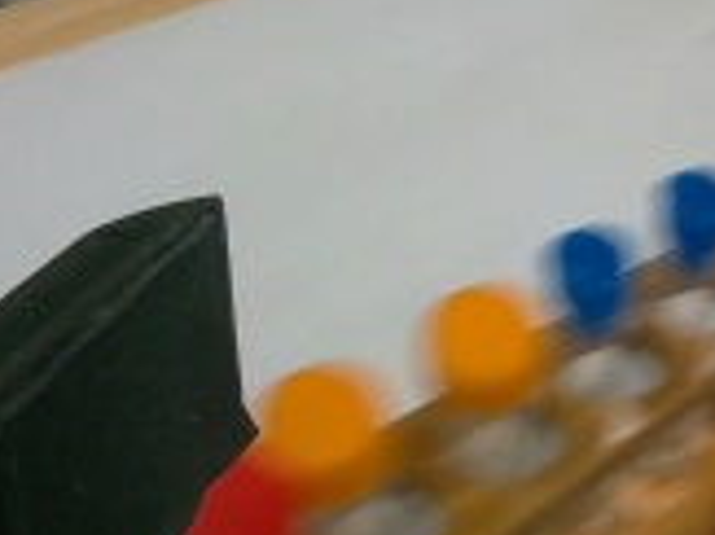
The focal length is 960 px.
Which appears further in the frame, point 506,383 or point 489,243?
point 489,243

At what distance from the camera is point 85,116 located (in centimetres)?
44.3

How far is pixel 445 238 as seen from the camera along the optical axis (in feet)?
1.187

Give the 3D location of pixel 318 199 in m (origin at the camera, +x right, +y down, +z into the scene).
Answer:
(-0.014, -0.027, 0.387)

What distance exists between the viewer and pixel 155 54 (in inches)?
18.70

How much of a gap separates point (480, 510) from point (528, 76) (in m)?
0.289

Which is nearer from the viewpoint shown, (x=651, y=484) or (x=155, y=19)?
(x=651, y=484)

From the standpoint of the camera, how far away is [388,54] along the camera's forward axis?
0.457 meters

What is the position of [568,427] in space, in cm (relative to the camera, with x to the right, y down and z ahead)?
(4.3, 3.3, 19.3)

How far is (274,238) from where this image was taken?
1.223ft

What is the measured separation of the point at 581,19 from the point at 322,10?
0.431ft

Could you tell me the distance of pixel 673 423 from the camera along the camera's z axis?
0.199 m

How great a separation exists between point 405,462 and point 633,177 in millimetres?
222

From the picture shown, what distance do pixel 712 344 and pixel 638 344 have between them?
0.055ft

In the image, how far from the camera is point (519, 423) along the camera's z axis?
0.629 feet

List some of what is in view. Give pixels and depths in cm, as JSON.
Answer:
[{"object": "rack", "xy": [686, 519], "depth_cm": 25.0}]

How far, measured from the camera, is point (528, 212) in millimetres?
367

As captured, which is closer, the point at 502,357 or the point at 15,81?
the point at 502,357
